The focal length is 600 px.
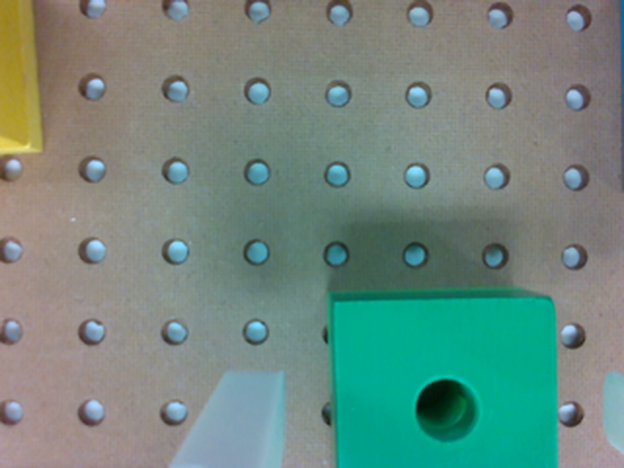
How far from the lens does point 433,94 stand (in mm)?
184

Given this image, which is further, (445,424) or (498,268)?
(498,268)

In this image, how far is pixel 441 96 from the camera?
0.603ft

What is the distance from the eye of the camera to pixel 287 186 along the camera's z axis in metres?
0.183

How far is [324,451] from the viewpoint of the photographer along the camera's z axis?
0.605ft

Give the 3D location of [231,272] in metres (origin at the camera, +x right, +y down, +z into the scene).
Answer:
(-0.025, 0.012, 0.182)

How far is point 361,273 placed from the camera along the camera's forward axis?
18.4 centimetres

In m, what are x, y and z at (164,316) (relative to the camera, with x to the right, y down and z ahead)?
(-0.045, 0.025, 0.182)

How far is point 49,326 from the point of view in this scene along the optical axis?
181mm

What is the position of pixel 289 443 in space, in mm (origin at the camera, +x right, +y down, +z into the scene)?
(-7, 65, 184)

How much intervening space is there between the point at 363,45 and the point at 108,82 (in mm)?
78

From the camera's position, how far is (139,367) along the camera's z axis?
182 mm

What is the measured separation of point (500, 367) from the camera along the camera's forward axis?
0.155 m

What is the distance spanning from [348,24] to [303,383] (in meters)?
0.110

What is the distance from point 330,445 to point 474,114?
0.364ft

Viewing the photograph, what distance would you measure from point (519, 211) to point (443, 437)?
0.072m

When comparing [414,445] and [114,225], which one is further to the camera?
[114,225]

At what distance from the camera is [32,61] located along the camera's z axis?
0.176 metres

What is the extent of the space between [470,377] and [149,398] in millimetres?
95

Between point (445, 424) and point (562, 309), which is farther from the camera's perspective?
point (562, 309)
